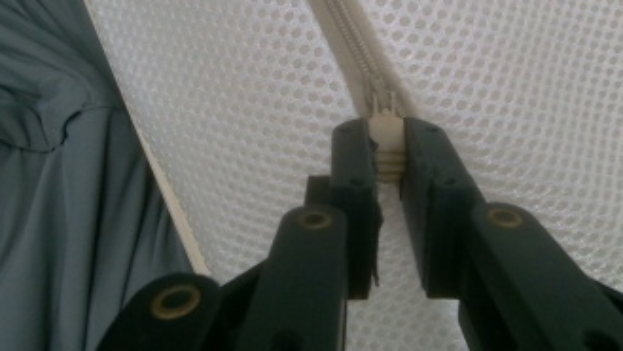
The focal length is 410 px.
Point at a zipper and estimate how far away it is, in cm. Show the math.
Location: (336, 6)
Edge pixels: (328, 40), (368, 23)
Span in the image = √((368 - 328)² + (40 - 23)²) = 43 px
Real span ≈ 1.1 cm
Depth = focal length × real span / span in the image = 410 × 1.1 / 43 = 10.5 cm
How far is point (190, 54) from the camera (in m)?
0.118
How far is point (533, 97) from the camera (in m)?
0.129
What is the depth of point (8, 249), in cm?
20.4
